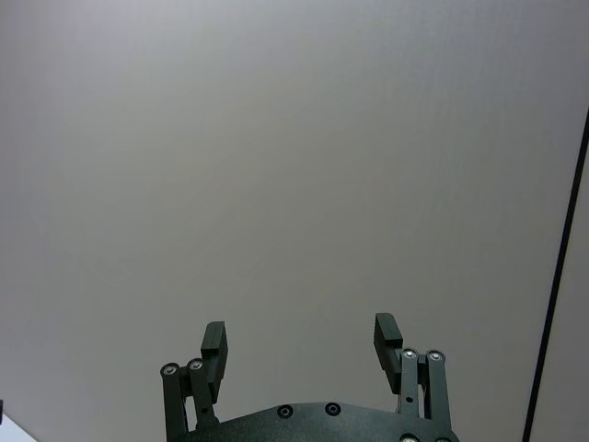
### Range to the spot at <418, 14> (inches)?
12.4 inches

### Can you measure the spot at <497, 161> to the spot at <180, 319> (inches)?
14.1 inches

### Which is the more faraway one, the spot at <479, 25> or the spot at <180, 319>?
the spot at <180, 319>

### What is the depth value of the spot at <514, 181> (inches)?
10.8 inches

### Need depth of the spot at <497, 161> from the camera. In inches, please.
11.0 inches

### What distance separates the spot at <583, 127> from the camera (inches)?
10.1 inches

